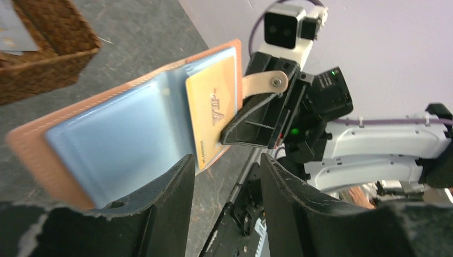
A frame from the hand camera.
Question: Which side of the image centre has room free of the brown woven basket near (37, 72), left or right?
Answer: Right

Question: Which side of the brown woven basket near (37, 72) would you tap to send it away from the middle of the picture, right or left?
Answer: Right

